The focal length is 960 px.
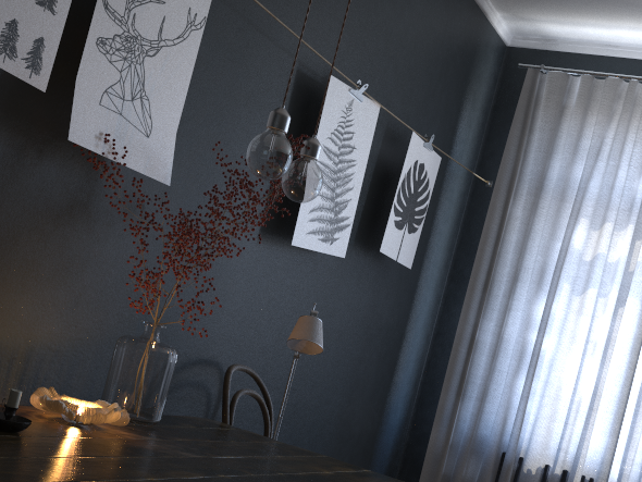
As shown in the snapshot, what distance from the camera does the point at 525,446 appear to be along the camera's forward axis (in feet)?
16.1

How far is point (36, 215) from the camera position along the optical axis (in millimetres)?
2633

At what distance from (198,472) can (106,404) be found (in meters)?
0.48

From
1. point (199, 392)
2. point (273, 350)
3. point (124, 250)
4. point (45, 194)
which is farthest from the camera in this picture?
point (273, 350)

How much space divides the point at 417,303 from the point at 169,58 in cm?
261

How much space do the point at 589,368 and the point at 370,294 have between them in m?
1.22

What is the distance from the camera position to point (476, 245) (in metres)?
5.41

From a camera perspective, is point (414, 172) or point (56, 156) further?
point (414, 172)

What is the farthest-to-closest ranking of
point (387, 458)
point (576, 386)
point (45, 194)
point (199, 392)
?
1. point (387, 458)
2. point (576, 386)
3. point (199, 392)
4. point (45, 194)

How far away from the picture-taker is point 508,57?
5.55 metres

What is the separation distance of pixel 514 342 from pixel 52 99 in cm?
312

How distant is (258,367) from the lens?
3.80 metres

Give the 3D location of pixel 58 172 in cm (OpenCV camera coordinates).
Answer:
(-72, -19, 268)

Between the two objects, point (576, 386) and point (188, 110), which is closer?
point (188, 110)

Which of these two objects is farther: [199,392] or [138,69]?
[199,392]

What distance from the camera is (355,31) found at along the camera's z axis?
3994 mm

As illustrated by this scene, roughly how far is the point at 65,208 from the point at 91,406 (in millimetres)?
580

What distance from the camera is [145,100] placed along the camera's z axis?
2.79m

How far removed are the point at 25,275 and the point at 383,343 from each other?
2510 millimetres

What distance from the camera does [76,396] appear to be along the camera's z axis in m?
2.90

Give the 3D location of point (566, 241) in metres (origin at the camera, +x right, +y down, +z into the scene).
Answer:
(1.27, 0.00, 5.00)

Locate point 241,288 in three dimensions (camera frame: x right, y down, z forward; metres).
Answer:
(-0.30, 0.18, 3.59)

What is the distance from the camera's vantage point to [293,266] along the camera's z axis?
12.8ft
